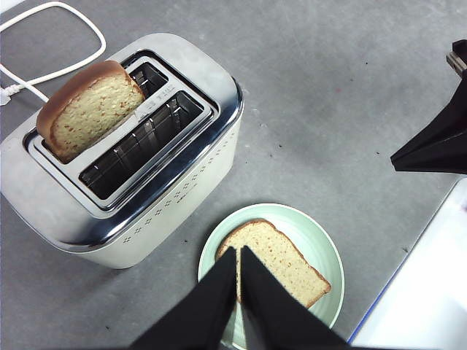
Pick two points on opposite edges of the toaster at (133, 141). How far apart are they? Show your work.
True size ≈ 25.0 cm
Edges: (37, 233), (218, 63)
Size in pixels = √((218 − 37)² + (233 − 63)²) = 248 px
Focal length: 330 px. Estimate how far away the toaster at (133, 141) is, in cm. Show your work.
Distance = focal length × true size ÷ size in pixels = 330 × 25.0 ÷ 248 = 33.3 cm
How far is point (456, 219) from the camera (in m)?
0.54
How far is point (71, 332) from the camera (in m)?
0.43
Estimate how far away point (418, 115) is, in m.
0.61
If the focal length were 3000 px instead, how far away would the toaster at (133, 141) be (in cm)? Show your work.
Distance = focal length × true size ÷ size in pixels = 3000 × 25.0 ÷ 248 = 302.4 cm
